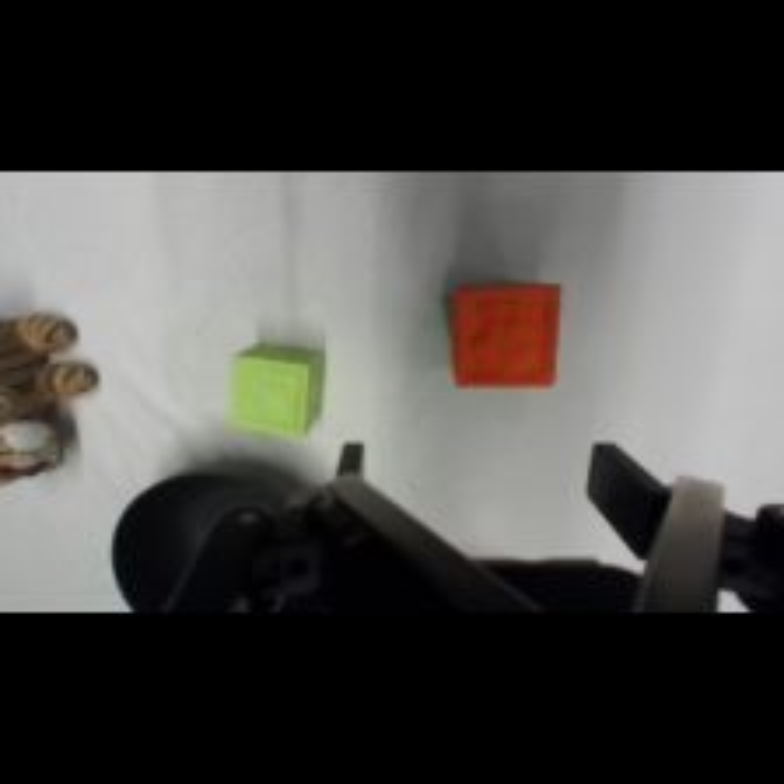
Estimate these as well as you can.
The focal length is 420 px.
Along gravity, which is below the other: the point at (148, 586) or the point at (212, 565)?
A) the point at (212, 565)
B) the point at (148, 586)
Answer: B)
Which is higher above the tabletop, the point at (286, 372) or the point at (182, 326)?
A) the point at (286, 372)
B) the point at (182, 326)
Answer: A)
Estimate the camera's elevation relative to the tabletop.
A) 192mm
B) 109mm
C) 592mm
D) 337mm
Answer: D)
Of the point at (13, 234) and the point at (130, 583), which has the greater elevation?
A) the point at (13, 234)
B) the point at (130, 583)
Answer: B)
